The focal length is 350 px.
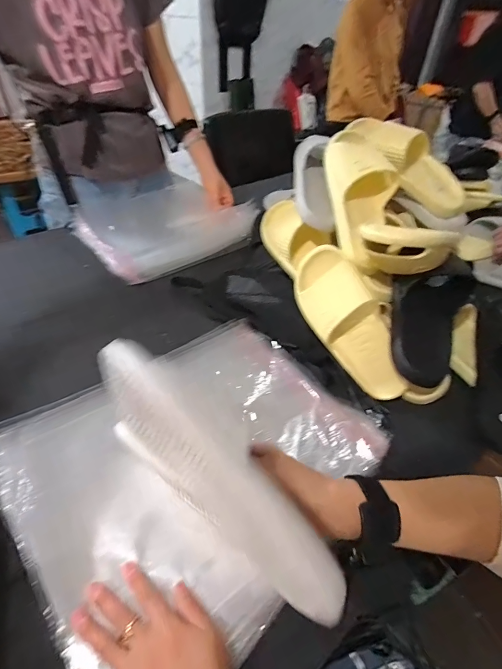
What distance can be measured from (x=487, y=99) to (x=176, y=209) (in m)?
2.204

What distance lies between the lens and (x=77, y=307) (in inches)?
27.65

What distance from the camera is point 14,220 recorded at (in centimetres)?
220.1

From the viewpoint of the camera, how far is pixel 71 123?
0.796 meters

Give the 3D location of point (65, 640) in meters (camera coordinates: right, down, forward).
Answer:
(-0.168, 0.277, 0.315)

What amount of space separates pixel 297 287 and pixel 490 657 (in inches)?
26.33

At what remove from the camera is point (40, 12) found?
0.665 meters

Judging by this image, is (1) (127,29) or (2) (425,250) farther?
(1) (127,29)

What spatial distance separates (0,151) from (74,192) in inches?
77.15

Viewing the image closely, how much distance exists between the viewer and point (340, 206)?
0.549 meters

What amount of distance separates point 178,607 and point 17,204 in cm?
251.9

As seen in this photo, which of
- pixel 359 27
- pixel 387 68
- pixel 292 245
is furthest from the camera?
pixel 387 68

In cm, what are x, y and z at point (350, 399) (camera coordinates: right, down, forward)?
(15.1, 9.8, 52.7)

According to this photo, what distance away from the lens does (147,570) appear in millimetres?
363

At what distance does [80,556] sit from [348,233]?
0.539 meters

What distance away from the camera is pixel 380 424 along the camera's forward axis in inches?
18.97

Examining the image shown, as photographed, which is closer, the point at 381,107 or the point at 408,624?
the point at 408,624

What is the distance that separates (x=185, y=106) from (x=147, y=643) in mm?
1103

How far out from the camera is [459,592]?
609 mm

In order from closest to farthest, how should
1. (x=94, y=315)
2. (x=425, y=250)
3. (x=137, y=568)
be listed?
(x=137, y=568)
(x=425, y=250)
(x=94, y=315)

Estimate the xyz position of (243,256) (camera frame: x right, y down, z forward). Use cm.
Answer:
(-1.8, -19.4, 86.0)

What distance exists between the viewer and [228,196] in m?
1.011
